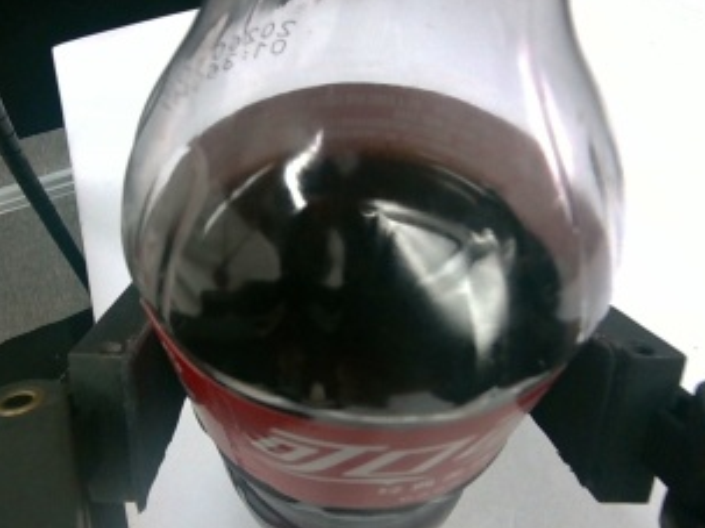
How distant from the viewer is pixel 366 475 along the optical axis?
2.61 inches

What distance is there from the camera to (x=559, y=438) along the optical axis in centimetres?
9.0

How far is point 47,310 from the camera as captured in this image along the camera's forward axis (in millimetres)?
1134

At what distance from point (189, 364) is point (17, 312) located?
52.24 inches

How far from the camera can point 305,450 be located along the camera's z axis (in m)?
0.062

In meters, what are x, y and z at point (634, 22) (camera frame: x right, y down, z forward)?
(0.186, -0.161, 0.356)

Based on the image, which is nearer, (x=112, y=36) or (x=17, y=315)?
(x=112, y=36)

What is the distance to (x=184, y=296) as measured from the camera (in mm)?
59

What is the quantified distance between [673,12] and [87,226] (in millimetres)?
398

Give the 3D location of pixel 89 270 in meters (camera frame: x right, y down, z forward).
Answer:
(-0.129, 0.003, 0.236)

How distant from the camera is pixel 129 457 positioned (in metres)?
0.069

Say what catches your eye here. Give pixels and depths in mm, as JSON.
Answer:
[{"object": "cola-filled bottle", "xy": [368, 277], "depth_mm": 57}]

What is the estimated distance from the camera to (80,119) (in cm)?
31.1

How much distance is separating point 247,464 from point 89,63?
1.227ft

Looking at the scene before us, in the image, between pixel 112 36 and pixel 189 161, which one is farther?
pixel 112 36

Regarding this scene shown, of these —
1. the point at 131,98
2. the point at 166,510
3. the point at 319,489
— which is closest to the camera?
the point at 319,489

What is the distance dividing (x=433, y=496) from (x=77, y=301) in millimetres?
1263

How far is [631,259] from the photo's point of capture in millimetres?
230
